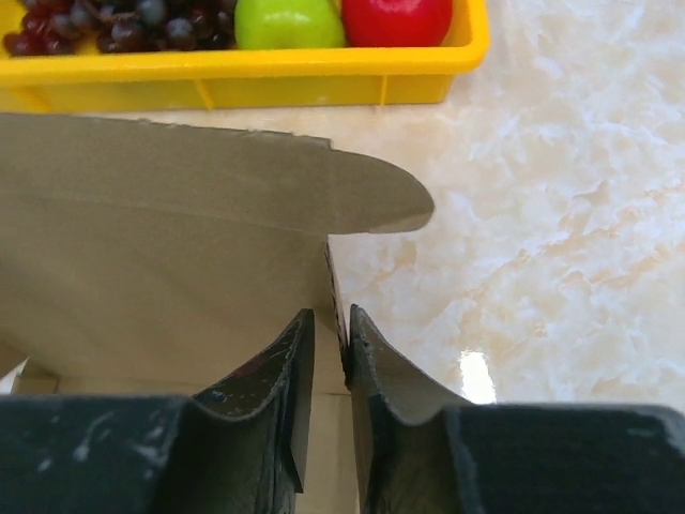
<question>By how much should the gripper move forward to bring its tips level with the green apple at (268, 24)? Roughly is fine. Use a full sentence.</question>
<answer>In the gripper's forward direction, the gap from the tips to the green apple at (268, 24) measures 20 centimetres.</answer>
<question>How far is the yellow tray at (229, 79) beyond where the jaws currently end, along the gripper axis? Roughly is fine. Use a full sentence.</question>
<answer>The yellow tray at (229, 79) lies ahead of the gripper tips, along the gripper axis, by 19 centimetres.</answer>
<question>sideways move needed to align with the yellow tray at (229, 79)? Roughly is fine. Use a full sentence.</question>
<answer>The left/right gap between the gripper fingers and the yellow tray at (229, 79) measures 7 centimetres to the left.</answer>
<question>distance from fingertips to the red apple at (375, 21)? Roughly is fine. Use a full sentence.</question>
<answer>The distance separating the red apple at (375, 21) from the fingertips is 21 centimetres.</answer>
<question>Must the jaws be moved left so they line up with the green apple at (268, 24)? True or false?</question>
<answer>True</answer>
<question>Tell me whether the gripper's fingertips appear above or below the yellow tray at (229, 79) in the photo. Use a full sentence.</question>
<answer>In the photo, the gripper's fingertips are below the yellow tray at (229, 79).</answer>
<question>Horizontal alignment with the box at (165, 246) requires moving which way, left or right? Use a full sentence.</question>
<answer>To grasp the box at (165, 246), the jaws have to slide left.</answer>
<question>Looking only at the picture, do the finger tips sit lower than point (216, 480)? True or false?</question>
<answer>False.</answer>
